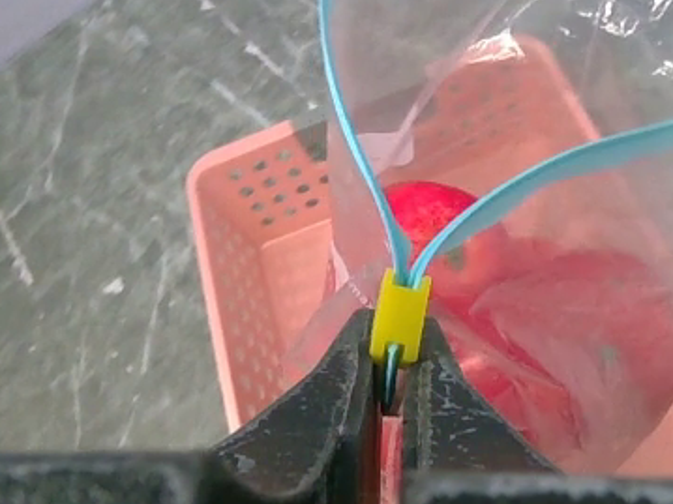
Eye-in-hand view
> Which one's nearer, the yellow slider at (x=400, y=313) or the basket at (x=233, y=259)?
yellow slider
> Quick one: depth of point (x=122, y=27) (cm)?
62.7
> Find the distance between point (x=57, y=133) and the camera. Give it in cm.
58.8
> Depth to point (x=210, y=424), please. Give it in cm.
43.2
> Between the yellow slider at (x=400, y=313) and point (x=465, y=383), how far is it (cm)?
1.9
